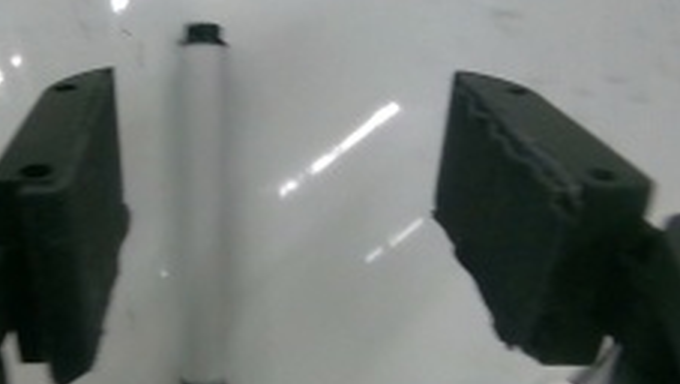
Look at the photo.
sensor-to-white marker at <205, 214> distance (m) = 0.143
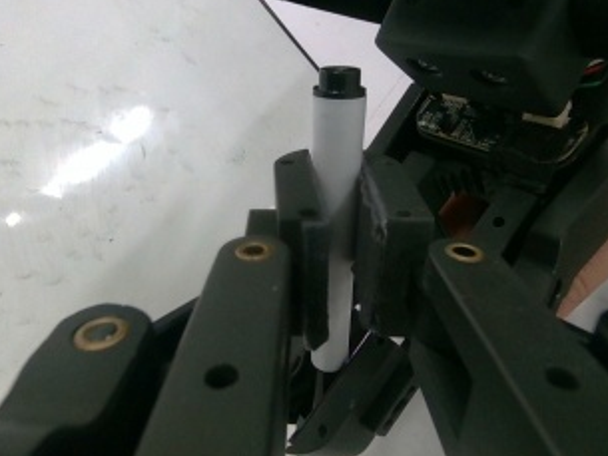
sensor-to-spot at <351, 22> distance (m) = 0.461
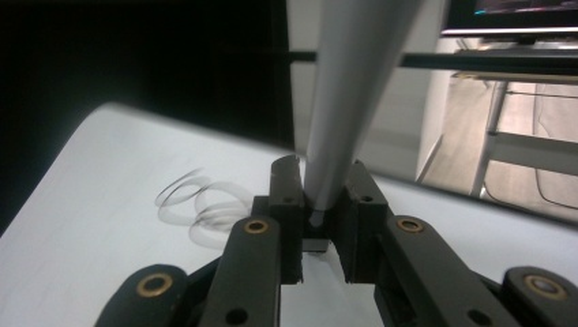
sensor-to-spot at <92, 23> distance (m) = 0.853
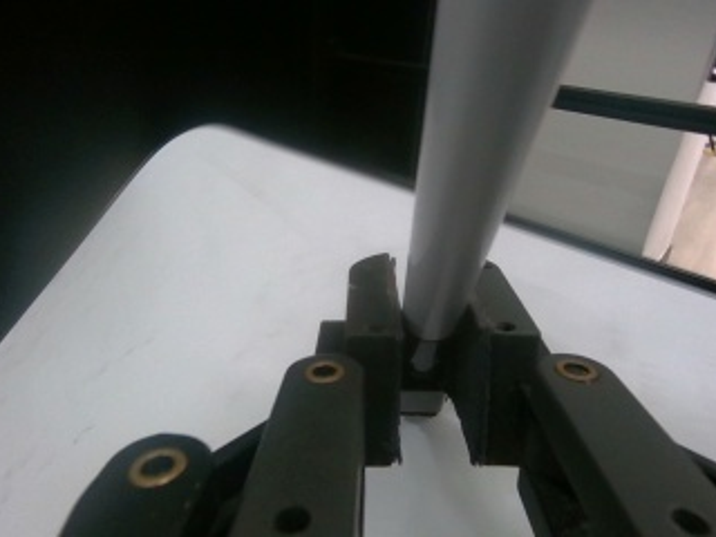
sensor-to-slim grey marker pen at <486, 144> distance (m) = 0.048
